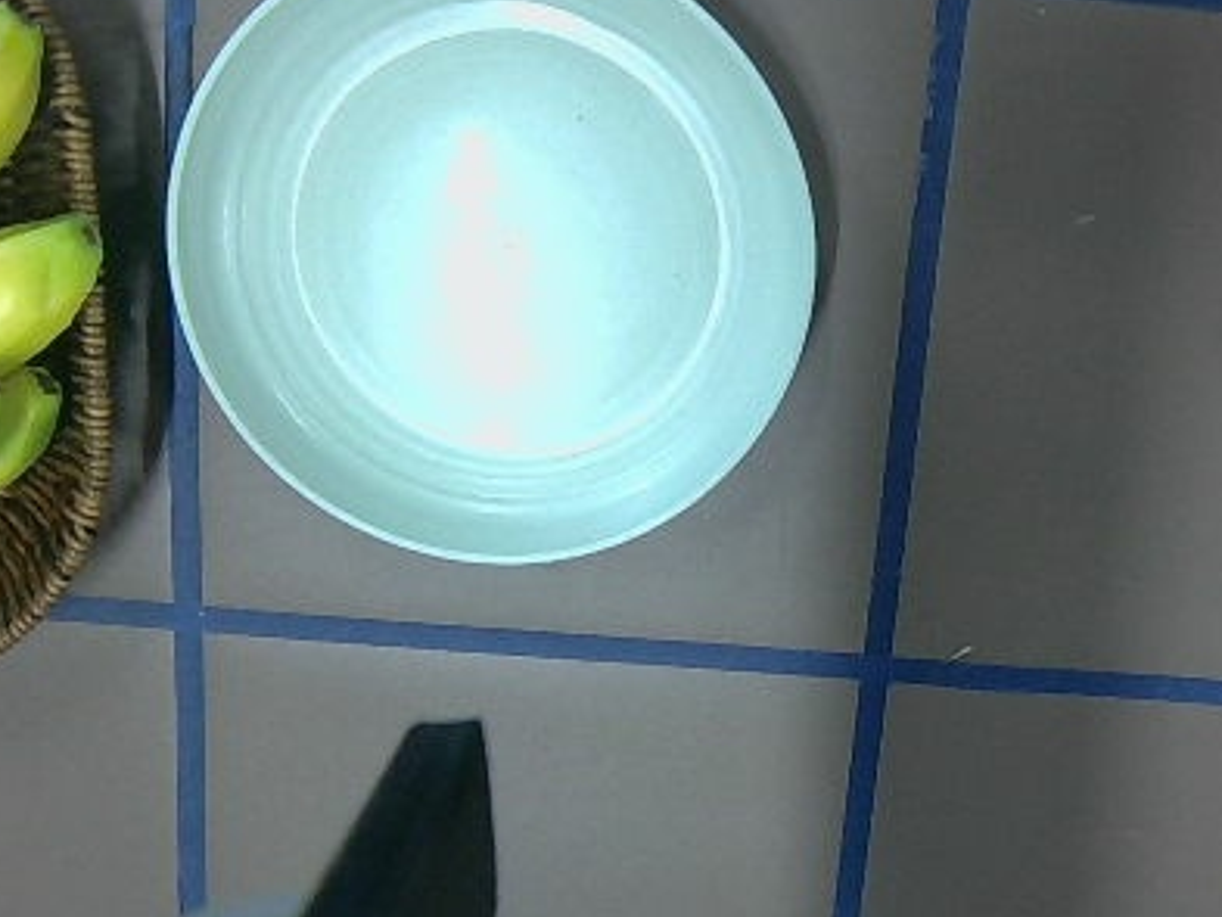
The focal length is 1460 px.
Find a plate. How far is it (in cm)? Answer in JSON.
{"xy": [495, 228], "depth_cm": 46.0}
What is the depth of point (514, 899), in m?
0.533
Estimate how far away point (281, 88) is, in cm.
43.9
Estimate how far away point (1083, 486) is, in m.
0.495
